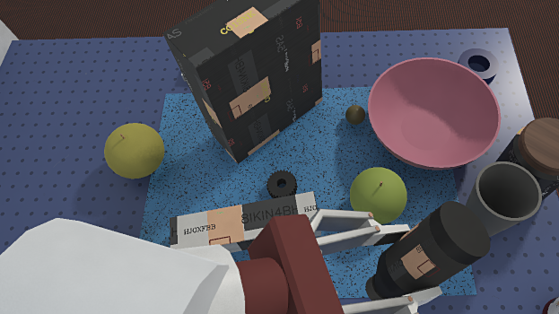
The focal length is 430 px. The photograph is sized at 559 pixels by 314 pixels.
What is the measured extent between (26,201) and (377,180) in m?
0.470

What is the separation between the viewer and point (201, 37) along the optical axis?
43.0 centimetres

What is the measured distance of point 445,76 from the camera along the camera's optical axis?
59.0 centimetres

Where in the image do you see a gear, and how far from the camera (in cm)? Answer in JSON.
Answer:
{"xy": [282, 179], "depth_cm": 57.1}

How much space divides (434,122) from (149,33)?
1729mm

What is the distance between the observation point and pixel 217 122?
513 millimetres

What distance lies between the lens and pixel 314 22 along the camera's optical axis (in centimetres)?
48.3

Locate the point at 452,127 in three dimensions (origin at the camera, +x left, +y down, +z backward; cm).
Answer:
(-24.3, -4.1, -58.6)

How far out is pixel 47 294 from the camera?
24.1 centimetres

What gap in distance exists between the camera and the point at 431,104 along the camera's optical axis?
0.606 m

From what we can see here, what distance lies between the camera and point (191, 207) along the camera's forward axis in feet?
1.907

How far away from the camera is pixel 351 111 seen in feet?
1.934

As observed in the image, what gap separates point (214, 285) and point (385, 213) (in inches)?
10.97

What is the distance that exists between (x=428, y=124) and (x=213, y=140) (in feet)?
1.009

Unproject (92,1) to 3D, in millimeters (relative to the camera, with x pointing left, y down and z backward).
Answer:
(914, -770, -2156)

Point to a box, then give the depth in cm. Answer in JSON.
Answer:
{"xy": [253, 58], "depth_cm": 45.9}
